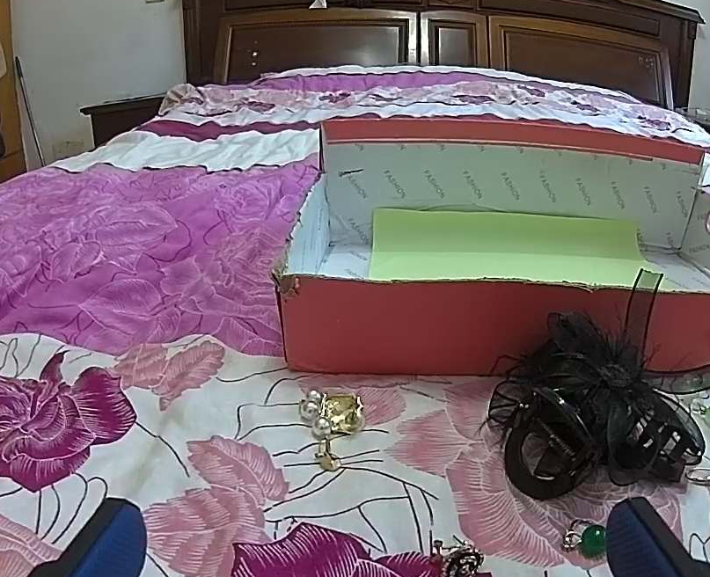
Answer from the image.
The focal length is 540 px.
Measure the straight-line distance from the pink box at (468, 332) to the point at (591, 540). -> Around 0.099 m
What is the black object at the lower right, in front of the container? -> A hair claw clip
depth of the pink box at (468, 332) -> Around 0.217 m
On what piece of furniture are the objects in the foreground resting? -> A bed
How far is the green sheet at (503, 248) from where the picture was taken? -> Around 0.354 m
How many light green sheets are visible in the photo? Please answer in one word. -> One
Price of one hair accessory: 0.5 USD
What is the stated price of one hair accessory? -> 0.5 USD
